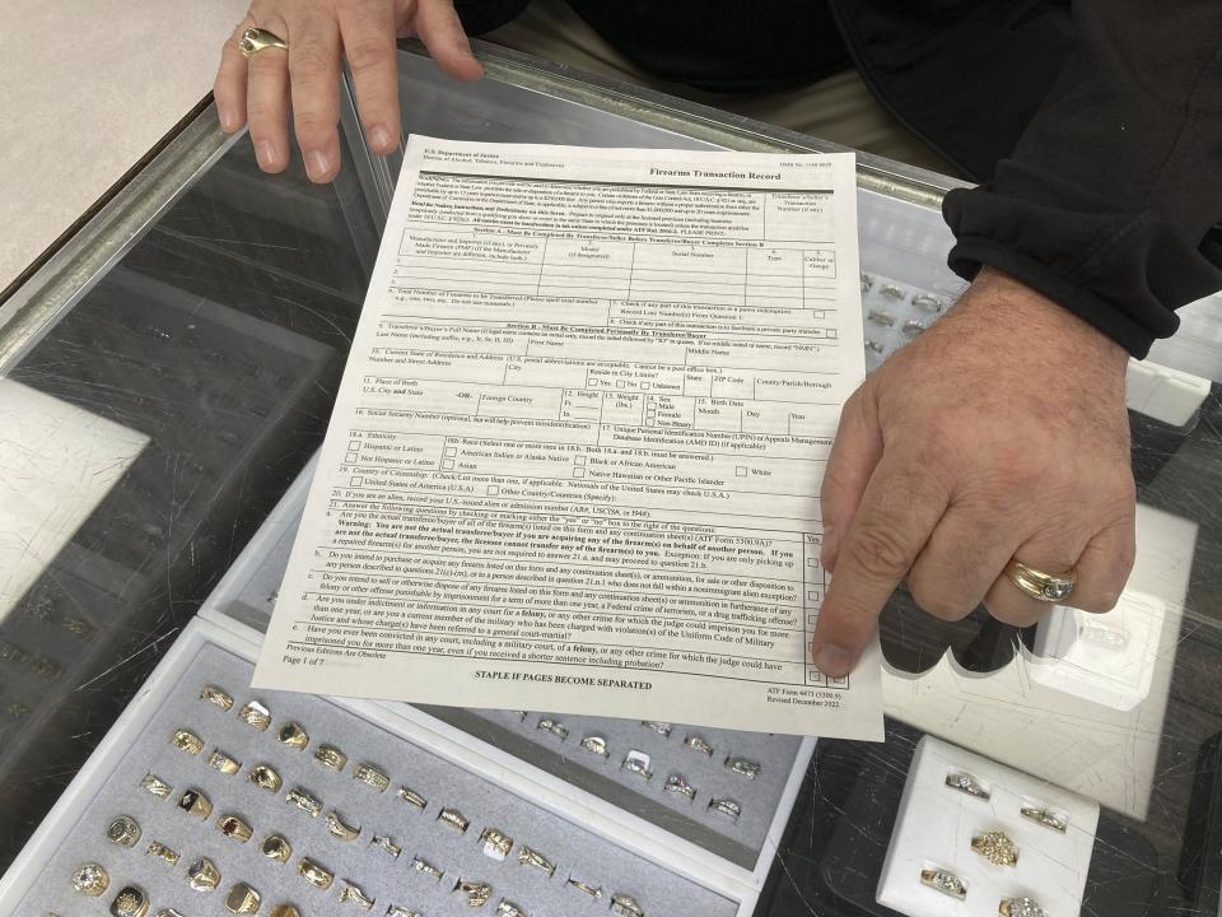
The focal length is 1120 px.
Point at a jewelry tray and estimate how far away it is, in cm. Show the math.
Location: (568, 752)
Edges: (232, 568), (782, 828)
Size in the image = sqrt((782 - 232)^2 + (828 - 568)^2) = 608 px
Actual size: about 24.1 cm
Distance = focal length * actual size / size in the image = 1120 * 24.1 / 608 = 44.4 cm
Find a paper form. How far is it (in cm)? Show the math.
Location: (586, 442)
Edges: (453, 702), (738, 157)
Size in the image = sqrt((738 - 453)^2 + (702 - 157)^2) = 615 px
Actual size: about 25.2 cm
Distance = focal length * actual size / size in the image = 1120 * 25.2 / 615 = 45.9 cm
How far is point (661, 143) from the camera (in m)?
0.54
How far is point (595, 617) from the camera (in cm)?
42.3
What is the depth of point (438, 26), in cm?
56.2
